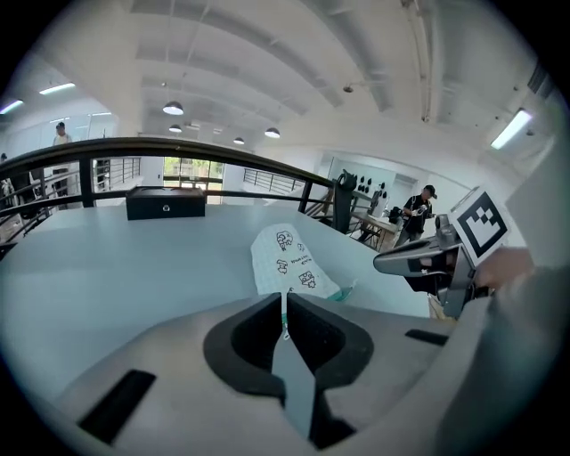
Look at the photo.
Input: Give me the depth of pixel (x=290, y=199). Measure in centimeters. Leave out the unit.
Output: 107.4
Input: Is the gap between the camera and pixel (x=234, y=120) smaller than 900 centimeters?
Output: yes
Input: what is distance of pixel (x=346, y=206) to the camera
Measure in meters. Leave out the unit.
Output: 1.253
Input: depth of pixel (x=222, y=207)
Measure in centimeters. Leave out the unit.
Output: 56.7
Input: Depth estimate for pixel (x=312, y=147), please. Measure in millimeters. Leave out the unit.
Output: 4407
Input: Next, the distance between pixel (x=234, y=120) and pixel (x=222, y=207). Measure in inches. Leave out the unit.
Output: 239.8
